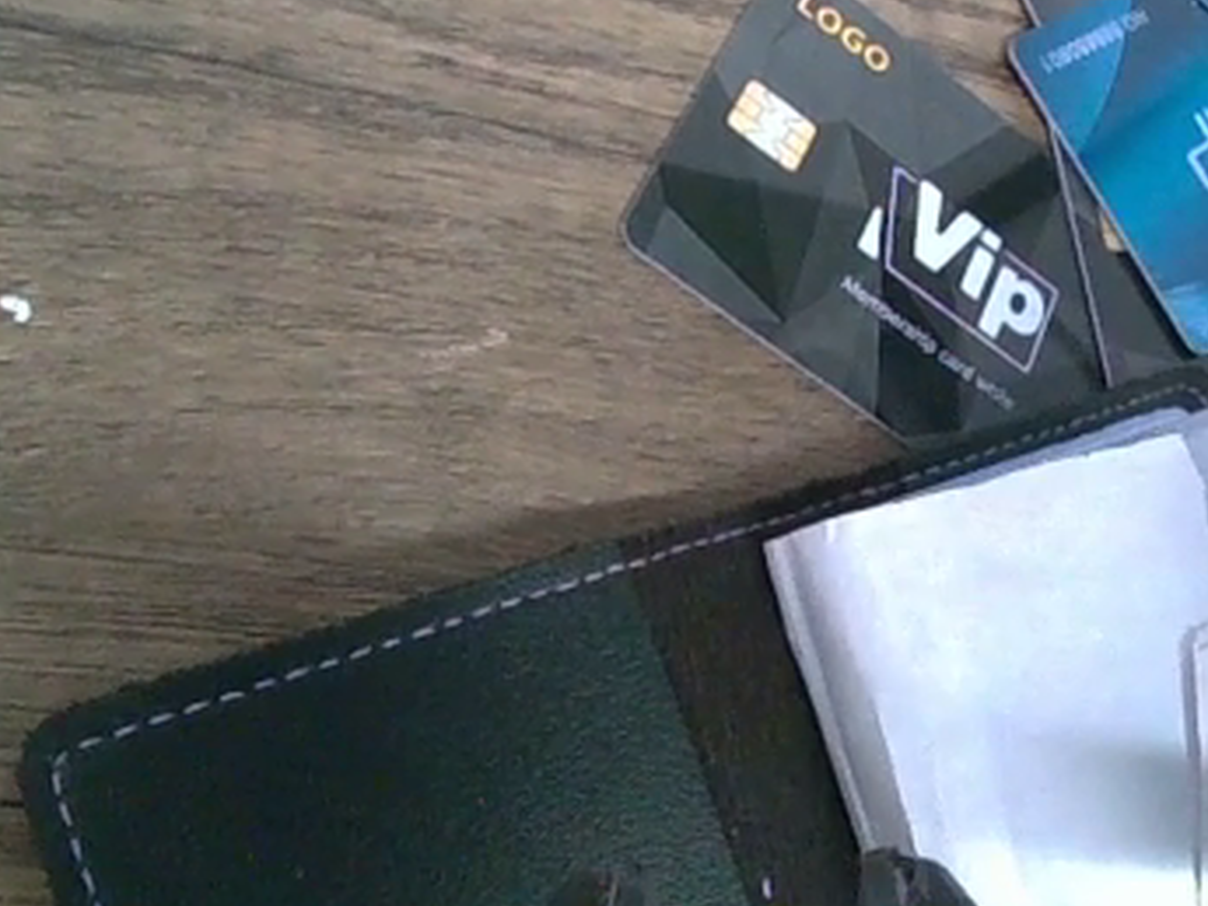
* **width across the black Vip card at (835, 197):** 7 cm
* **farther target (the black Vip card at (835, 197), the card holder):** the black Vip card
